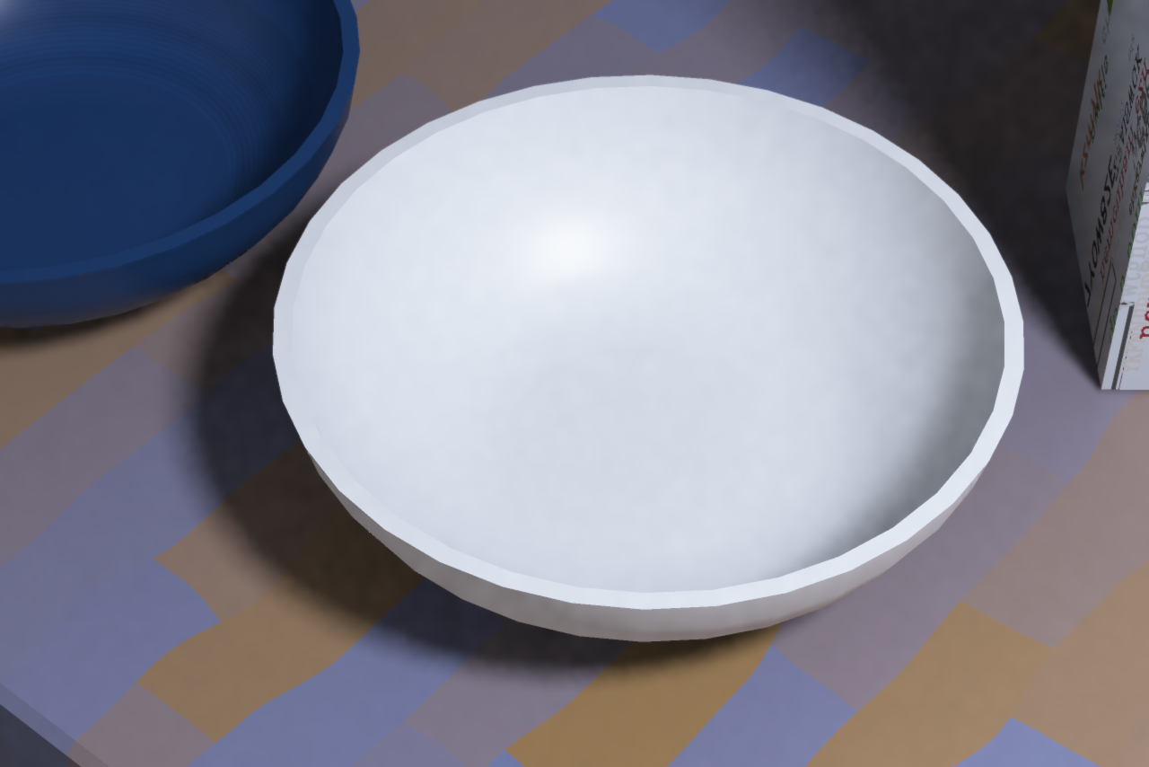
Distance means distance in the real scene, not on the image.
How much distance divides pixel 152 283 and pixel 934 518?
0.451 ft

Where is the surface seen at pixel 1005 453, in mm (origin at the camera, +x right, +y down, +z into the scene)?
(73, 12, 426)

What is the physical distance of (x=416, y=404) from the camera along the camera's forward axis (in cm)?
42.3

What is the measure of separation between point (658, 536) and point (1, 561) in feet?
0.352

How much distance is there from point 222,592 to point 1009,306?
0.441 feet

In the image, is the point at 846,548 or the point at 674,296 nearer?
the point at 846,548

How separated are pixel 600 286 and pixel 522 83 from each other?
0.066m

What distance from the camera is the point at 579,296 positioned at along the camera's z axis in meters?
0.444

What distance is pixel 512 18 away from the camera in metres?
0.508

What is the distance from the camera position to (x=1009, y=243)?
462mm

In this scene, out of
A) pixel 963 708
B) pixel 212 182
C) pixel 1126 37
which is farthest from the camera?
pixel 212 182

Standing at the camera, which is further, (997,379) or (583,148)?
(583,148)

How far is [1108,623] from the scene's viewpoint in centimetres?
40.1

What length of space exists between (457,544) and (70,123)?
5.25 inches

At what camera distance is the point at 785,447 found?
42.2 cm

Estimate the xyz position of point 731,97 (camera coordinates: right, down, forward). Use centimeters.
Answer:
(2.7, -5.0, 43.7)

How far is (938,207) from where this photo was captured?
1.375 feet

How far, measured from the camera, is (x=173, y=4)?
0.489m

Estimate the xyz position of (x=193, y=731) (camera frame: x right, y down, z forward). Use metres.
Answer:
(-0.059, 0.054, 0.387)

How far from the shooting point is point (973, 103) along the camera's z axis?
1.605 feet

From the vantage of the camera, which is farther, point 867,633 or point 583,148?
point 583,148

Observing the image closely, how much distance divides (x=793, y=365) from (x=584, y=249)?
0.140 feet

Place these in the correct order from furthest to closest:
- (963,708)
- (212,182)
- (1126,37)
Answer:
1. (212,182)
2. (1126,37)
3. (963,708)
